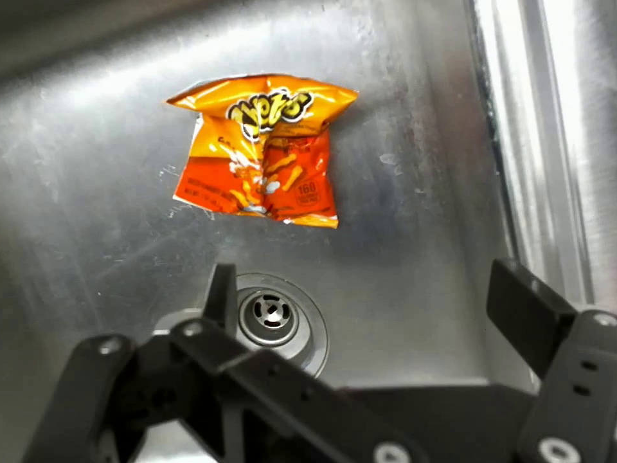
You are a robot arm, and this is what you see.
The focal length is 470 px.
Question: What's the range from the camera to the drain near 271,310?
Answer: approx. 15.8 inches

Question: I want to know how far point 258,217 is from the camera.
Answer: approx. 14.2 inches

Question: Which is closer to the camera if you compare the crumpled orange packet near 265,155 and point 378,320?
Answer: the crumpled orange packet near 265,155

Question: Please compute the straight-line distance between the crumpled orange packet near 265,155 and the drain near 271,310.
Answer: approx. 5.9 inches

